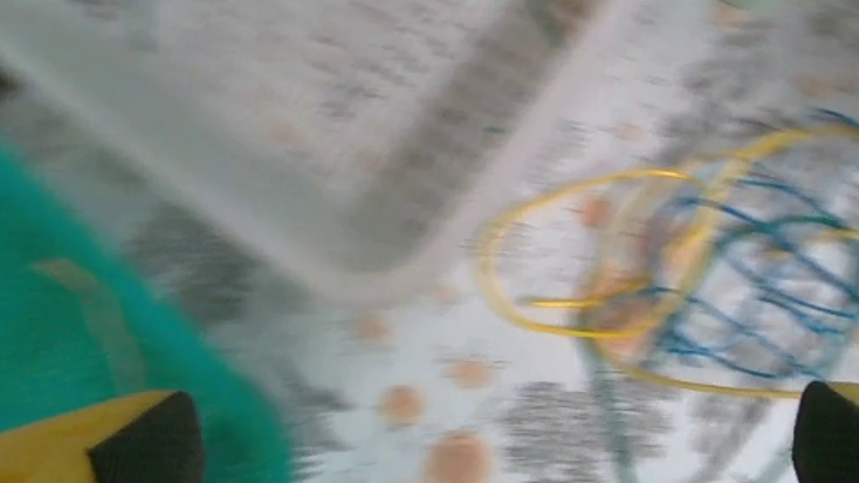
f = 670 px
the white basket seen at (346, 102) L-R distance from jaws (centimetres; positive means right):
-8
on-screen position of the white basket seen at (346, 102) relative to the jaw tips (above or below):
above
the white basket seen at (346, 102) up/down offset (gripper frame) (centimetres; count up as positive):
-6
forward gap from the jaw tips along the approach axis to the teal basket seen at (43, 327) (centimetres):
23
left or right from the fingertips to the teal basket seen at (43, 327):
left
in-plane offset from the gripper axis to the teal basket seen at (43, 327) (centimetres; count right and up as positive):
(-25, -17)
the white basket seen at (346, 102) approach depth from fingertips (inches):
12
